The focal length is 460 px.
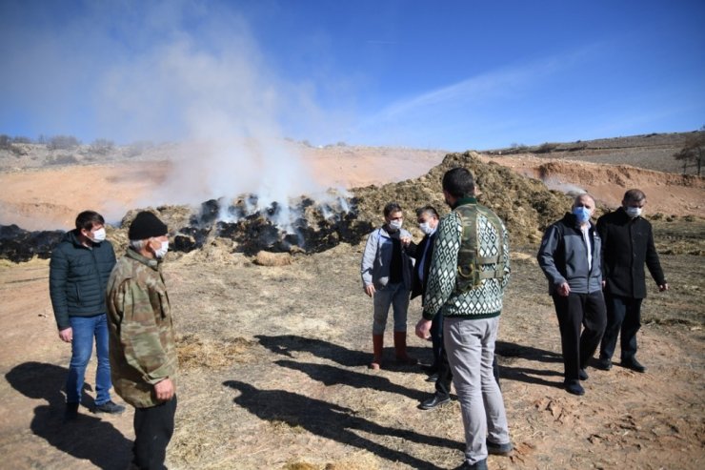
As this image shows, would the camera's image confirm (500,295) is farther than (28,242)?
No

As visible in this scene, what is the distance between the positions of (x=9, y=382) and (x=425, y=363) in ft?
14.4

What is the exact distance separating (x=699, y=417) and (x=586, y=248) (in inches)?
60.7

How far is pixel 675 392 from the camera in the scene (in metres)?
4.14

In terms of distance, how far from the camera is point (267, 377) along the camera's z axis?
498 cm

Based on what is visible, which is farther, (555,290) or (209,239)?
(209,239)

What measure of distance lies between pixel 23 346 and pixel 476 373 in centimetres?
570

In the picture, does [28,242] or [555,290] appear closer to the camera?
[555,290]

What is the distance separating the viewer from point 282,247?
1307cm

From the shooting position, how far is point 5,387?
15.5 feet

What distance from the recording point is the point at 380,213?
45.6ft

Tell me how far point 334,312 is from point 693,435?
5052 millimetres

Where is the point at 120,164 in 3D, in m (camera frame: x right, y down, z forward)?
(-14.70, -4.47, 29.45)

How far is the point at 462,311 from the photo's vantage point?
2768mm

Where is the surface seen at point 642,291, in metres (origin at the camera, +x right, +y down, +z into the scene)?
(2.89, 0.56, 4.62)

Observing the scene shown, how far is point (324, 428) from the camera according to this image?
3.83 m

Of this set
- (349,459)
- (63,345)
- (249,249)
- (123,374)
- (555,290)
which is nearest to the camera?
(123,374)

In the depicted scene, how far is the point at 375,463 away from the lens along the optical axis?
3260 millimetres

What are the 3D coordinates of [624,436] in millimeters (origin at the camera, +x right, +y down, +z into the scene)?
(2008, 1484, 3432)

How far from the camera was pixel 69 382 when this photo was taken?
3.91 metres

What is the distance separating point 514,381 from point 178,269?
7.55 meters

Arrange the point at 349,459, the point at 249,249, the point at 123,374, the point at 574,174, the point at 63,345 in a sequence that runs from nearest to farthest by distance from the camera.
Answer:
1. the point at 123,374
2. the point at 349,459
3. the point at 63,345
4. the point at 249,249
5. the point at 574,174

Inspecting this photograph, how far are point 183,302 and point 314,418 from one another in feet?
14.5
